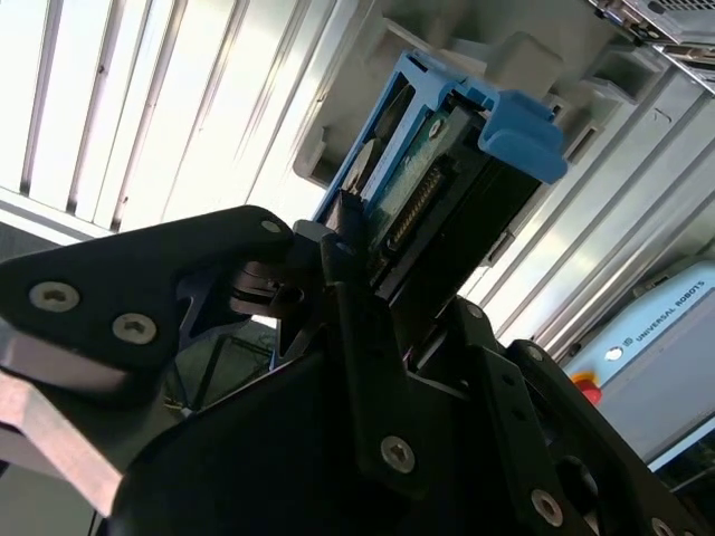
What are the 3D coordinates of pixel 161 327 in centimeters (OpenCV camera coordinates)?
(-3.1, 1.0, 7.1)

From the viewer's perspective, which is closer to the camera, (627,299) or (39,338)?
(39,338)

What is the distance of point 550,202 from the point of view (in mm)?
407

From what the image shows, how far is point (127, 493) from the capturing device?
0.174 ft

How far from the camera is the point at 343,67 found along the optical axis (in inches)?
13.58

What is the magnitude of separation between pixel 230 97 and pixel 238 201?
0.297 feet

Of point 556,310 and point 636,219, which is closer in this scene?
point 636,219

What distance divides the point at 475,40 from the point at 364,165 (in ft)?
0.728

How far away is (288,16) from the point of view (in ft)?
1.081

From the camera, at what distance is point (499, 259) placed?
438 mm

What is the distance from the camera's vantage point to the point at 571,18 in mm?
328

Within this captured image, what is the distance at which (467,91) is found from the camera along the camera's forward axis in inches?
4.49

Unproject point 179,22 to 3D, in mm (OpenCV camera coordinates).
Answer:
(-133, -184, 331)

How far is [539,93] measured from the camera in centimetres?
21.9

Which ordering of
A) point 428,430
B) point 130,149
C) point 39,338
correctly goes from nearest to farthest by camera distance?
point 39,338 < point 428,430 < point 130,149

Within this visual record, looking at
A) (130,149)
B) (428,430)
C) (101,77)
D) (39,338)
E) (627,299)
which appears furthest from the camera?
(627,299)

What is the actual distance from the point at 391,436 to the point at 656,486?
62mm

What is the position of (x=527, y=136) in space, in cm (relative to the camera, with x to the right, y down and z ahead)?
(3.7, -2.8, 9.4)

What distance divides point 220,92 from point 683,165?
1.332 ft

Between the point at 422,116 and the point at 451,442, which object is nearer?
the point at 451,442

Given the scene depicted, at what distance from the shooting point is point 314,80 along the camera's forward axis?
35.3 centimetres

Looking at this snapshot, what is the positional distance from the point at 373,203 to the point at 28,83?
358 millimetres

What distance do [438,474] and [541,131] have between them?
7.3 centimetres
